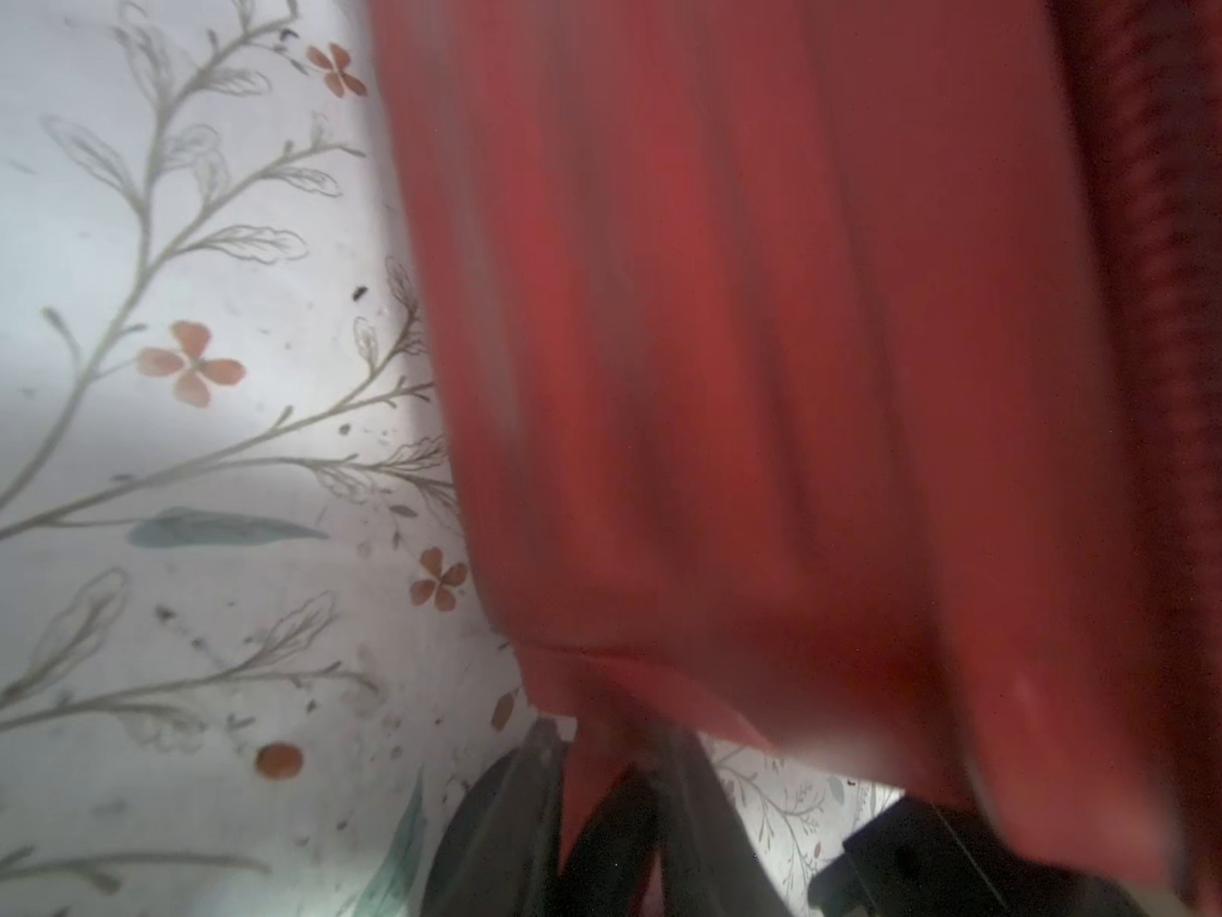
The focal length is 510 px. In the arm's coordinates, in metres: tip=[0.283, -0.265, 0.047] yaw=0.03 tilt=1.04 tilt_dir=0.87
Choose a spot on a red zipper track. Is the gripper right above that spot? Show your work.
Red zipper track: pixel (1195, 103)
Where the gripper would land: (496, 712)
Error right in the image ≈ -0.014 m, after correcting for the viewing angle (in raw pixels, the point is right of the landing spot)
Error up in the image ≈ 0.066 m
Image right, in the arm's axes = (cos(yaw), sin(yaw)) = (cos(0.03), sin(0.03)) = (1.000, 0.030)
Image up, in the arm's axes = (-sin(yaw), cos(yaw)) = (-0.030, 1.000)
Move = error right · image right + error up · image up = -0.014 · (1.000, 0.030) + 0.066 · (-0.030, 1.000) = (-0.016, 0.066) m
New position = tip + move = (0.283, -0.265) + (-0.016, 0.066) = (0.267, -0.199) m
Length of the move = √((-0.016)² + 0.066²) = 0.068 m
Lined up (within 0.02 m)? 0.068 ≥ 0.02, so no
